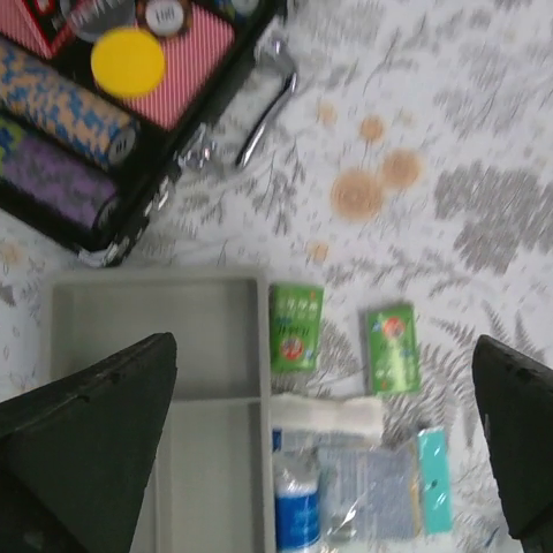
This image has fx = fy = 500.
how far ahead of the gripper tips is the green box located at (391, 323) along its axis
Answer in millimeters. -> 122 millimeters
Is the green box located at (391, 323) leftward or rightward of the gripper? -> right
